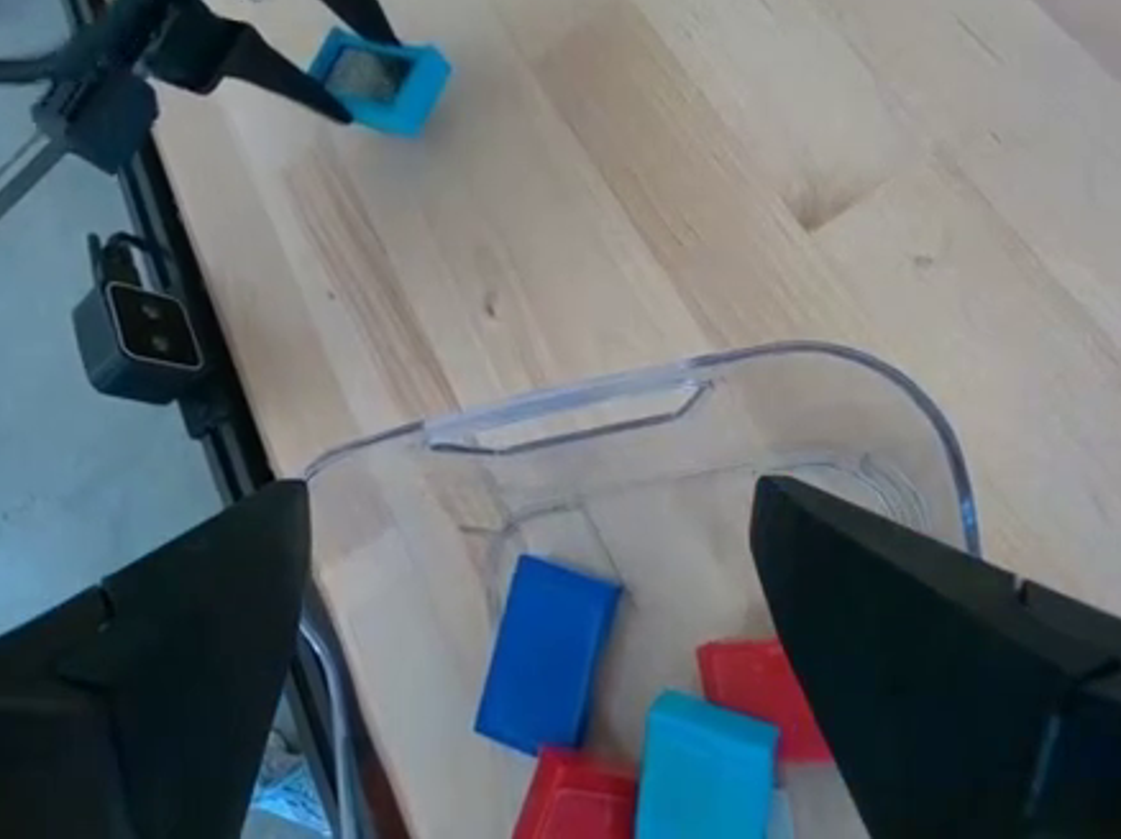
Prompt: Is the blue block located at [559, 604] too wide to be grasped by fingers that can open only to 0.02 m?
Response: yes

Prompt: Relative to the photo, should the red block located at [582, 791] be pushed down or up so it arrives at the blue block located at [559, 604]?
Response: up

